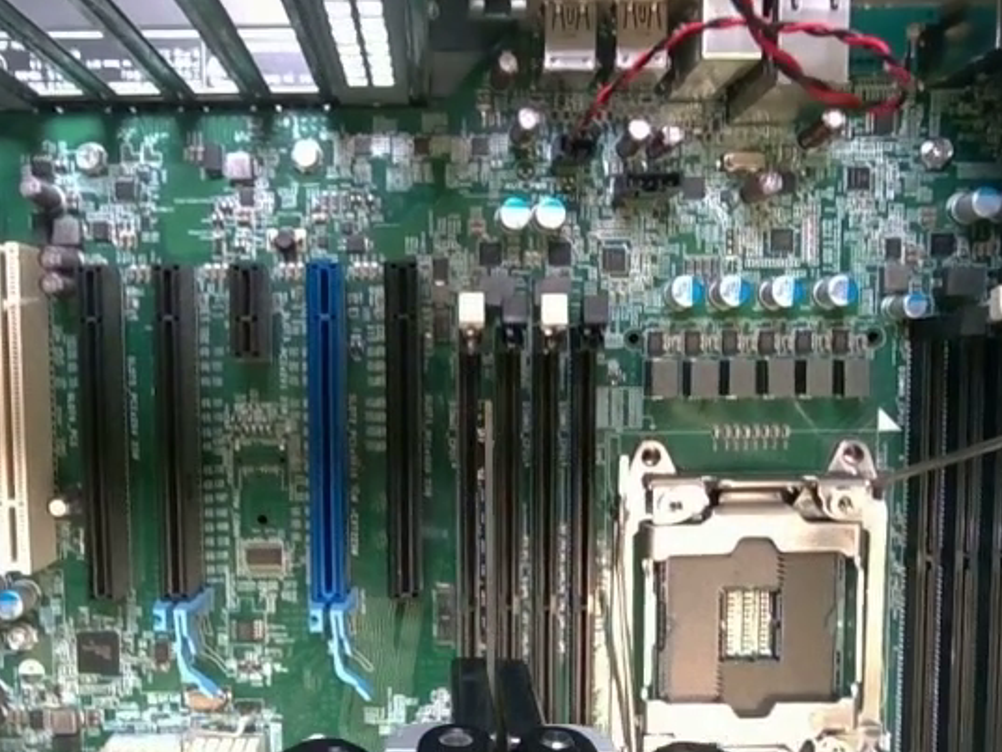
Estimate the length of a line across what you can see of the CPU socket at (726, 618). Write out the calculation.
True span ≈ 7.2 cm
Edge pixels: (627, 618), (885, 618)
Apparent span = 885 - 627 = 258 px
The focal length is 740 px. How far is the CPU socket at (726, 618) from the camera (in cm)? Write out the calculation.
Distance = focal length · true span / apparent span = 740 · 7.2 / 258 = 20.7 cm
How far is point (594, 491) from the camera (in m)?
0.200
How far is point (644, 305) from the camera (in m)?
0.200
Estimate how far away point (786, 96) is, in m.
0.177
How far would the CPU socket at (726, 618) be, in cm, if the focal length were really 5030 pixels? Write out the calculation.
Distance = focal length · true span / apparent span = 5030 · 7.2 / 258 = 140.4 cm
